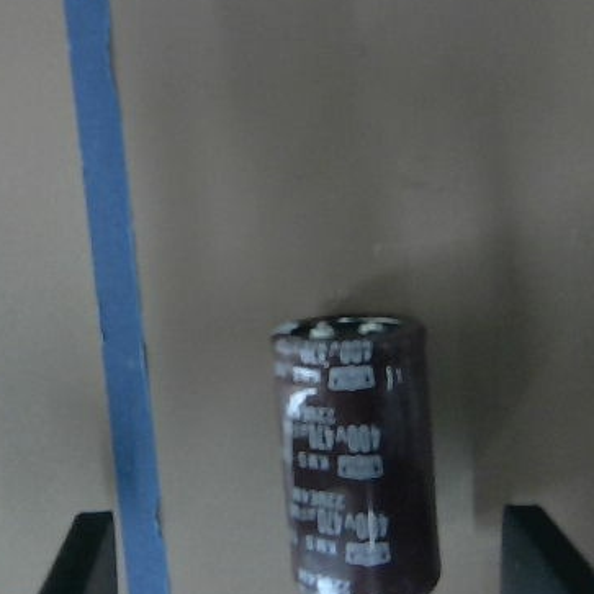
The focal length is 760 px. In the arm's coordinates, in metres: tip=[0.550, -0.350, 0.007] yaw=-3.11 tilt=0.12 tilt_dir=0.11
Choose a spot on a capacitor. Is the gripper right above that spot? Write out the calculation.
Capacitor: at (355, 459)
Spot straight below the gripper: (303, 537)
Error right in the image ≈ 0.011 m
Error up in the image ≈ 0.025 m
Image right, in the arm's axes = (cos(yaw), sin(yaw)) = (cos(-3.11), sin(-3.11)) = (-1.000, -0.032)
Image up, in the arm's axes = (-sin(yaw), cos(yaw)) = (0.032, -1.000)
Move = error right × image right + error up × image up = 0.011 × (-1.000, -0.032) + 0.025 × (0.032, -1.000) = (-0.010, -0.025) m
New position = tip + move = (0.550, -0.350) + (-0.010, -0.025) = (0.540, -0.375) m
Distance to move = √((-0.010)² + (-0.025)²) = 0.027 m
Lined up (within 0.02 m)? 0.027 ≥ 0.02, so no
